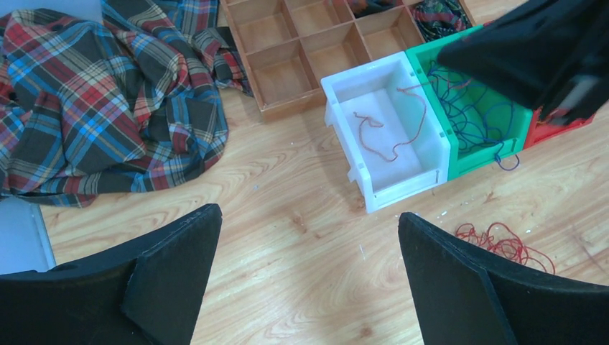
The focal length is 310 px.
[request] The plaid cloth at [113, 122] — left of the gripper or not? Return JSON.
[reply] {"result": true}
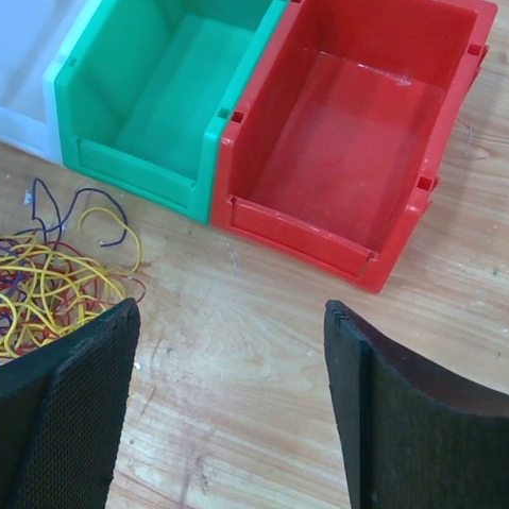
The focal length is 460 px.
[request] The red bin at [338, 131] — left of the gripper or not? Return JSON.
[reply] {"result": false}
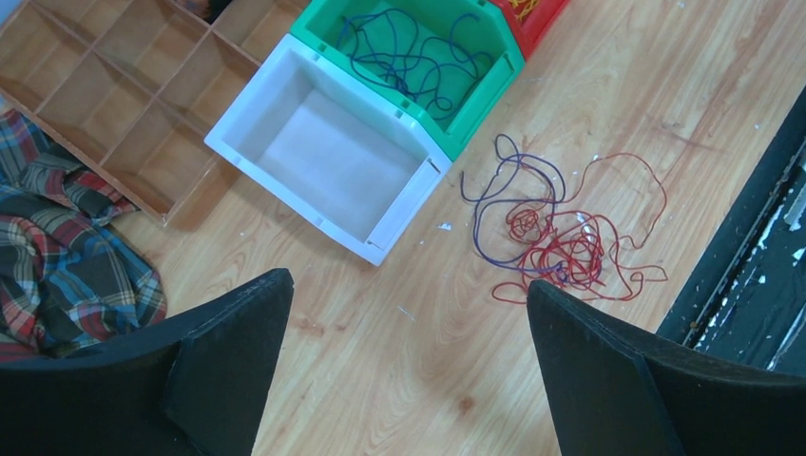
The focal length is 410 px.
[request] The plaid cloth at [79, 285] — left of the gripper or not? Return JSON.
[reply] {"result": true}
